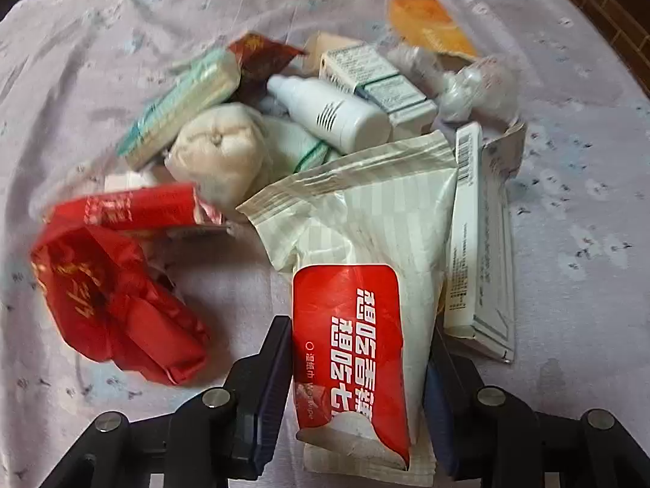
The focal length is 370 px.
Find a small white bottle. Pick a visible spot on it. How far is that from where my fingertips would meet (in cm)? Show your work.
Where the fingertips would meet: at (354, 326), depth ≈ 13.1 cm
Small white bottle: at (334, 115), depth ≈ 18.4 cm
Ahead = object depth - fingertip depth = 18.4 - 13.1 = 5.3 cm
Right of the fingertips ≈ -1.0 cm
Down from the fingertips ≈ -9.3 cm
Total distance = sqrt(ahead^2 + right^2 + down^2) = sqrt(5.3^2 + (-1.0)^2 + (-9.3)^2) = 10.8 cm
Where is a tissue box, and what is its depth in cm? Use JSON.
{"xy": [478, 309], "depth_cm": 14.1}
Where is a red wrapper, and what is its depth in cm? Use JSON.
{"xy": [109, 312], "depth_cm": 12.5}
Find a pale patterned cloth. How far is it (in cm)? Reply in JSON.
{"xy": [629, 319], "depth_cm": 18.9}
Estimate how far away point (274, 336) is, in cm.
10.5
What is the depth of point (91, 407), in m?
0.13
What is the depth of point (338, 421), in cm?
9.8
